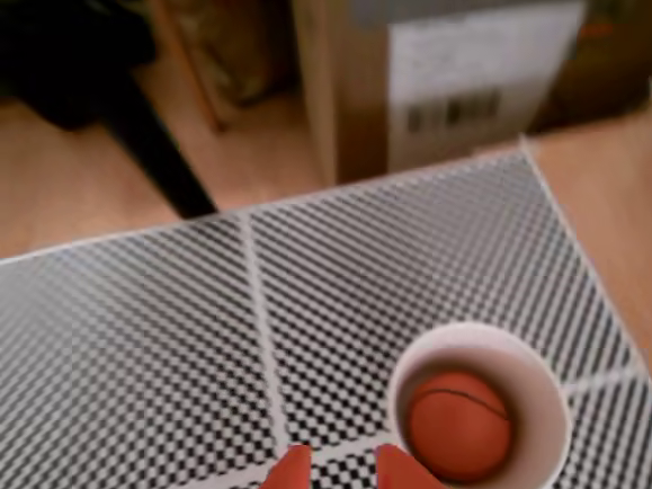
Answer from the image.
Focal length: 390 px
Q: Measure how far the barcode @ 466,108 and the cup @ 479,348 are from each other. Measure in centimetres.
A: 36.8
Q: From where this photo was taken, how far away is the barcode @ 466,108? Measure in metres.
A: 0.493
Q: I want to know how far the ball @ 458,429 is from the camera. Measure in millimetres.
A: 220
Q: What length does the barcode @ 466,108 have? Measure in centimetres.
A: 12.0
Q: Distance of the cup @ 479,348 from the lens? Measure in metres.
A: 0.226
